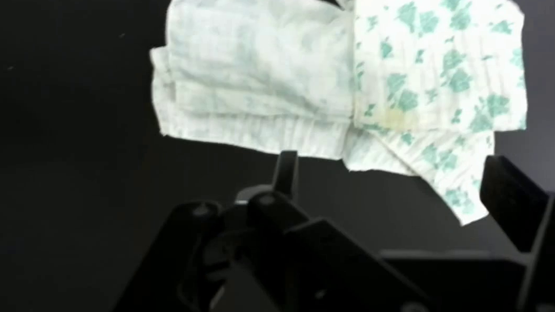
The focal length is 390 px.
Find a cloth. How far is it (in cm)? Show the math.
Location: (375, 83)
Endpoints: (171, 3), (526, 110)
Apparent span = sqrt((526 - 171)^2 + (110 - 3)^2) = 371 px
True span: about 24.1 cm
Distance from the camera = focal length * true span / apparent span = 390 * 24.1 / 371 = 25.3 cm
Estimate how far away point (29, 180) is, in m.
0.320
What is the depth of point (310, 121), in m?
0.276
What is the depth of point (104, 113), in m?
0.295
